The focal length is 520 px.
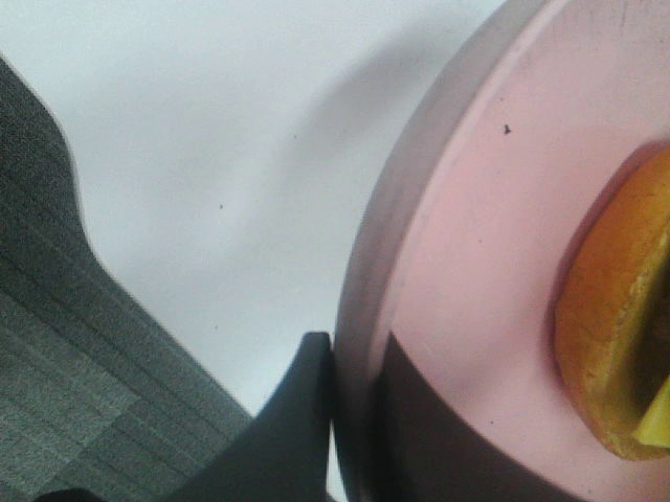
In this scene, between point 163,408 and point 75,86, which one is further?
point 163,408

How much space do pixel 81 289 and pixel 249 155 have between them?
826mm

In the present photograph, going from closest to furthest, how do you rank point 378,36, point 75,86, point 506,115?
point 506,115 < point 75,86 < point 378,36

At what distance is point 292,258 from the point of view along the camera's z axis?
0.25 m

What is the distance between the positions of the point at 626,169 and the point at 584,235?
0.02m

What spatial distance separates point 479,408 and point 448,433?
2.74 inches

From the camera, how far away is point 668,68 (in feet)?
0.44

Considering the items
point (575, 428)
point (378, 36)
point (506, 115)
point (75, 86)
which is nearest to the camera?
point (506, 115)

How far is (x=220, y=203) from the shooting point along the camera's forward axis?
0.23 meters

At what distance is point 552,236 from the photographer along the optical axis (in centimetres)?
14.0

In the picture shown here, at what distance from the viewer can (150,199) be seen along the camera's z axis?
8.27 inches

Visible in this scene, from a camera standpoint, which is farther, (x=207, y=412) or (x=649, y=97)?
(x=207, y=412)

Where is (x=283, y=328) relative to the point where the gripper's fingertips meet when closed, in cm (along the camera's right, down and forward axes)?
(-2.6, 1.7, 13.9)

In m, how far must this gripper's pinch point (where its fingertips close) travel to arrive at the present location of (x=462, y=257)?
0.04

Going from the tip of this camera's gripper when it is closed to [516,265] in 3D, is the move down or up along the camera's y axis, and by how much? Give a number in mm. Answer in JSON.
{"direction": "up", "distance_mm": 22}

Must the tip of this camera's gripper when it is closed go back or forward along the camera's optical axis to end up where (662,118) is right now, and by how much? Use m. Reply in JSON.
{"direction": "forward", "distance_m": 0.022}

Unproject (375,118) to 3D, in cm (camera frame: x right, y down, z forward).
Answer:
(1.9, -5.4, 25.1)

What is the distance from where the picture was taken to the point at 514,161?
0.12m

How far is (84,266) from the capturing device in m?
0.92

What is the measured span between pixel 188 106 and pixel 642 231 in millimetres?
162

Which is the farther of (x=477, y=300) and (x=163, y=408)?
(x=163, y=408)

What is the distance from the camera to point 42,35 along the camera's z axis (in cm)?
17.7

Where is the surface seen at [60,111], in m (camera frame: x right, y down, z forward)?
(-0.097, -0.042, 0.186)

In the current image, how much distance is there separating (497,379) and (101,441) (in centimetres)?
106.0

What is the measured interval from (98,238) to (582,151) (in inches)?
6.75

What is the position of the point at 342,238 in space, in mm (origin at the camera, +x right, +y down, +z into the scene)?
(4, 4, 262)

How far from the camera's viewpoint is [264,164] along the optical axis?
0.753 feet
